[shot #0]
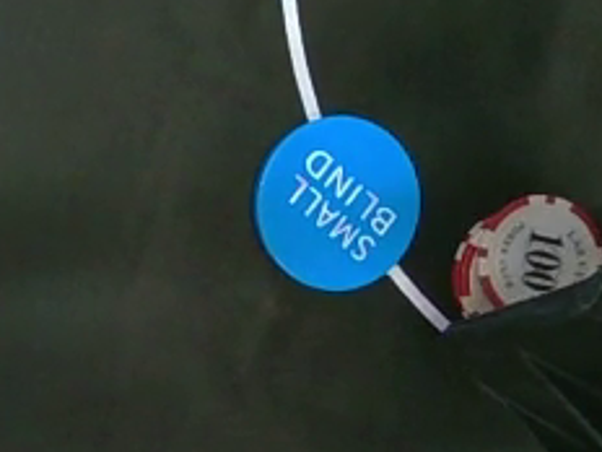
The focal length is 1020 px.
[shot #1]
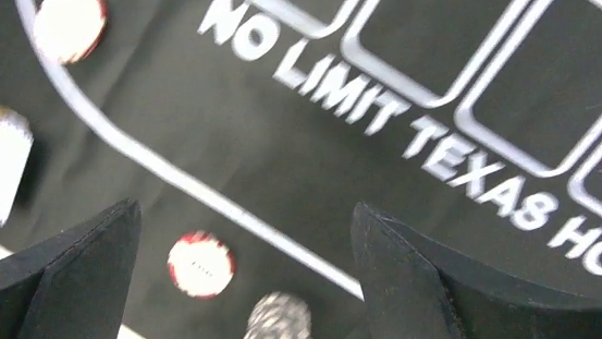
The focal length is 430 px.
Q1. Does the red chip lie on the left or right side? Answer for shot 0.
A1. right

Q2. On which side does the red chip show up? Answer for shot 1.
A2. left

